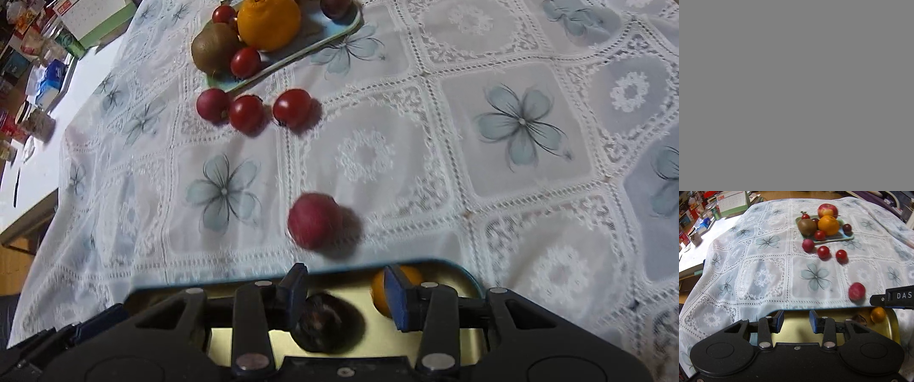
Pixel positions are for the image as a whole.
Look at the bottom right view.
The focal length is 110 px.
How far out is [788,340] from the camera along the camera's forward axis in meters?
0.20

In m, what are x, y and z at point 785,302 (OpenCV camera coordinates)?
(-0.025, 0.032, 0.224)

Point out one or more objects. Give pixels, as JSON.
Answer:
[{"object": "gold tray", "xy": [892, 327]}]

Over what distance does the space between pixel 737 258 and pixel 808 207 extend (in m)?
0.41

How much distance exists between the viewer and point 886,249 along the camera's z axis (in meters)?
0.30

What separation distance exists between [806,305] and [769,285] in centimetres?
9.3

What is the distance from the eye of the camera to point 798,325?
0.704ft

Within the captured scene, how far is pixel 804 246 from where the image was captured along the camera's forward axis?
28.5cm

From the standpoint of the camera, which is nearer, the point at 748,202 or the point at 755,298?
the point at 755,298

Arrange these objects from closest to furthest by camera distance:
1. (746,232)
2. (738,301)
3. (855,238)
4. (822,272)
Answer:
(738,301)
(822,272)
(855,238)
(746,232)

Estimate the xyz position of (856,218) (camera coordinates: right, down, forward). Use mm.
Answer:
(258, -301, 359)

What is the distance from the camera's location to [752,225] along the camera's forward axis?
391 mm

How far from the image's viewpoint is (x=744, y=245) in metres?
0.34

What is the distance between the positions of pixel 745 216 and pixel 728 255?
0.30 m

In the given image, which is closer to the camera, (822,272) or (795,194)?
(822,272)

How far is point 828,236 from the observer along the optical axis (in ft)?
1.07

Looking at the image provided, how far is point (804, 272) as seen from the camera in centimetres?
25.7

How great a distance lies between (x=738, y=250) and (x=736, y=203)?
57.9cm
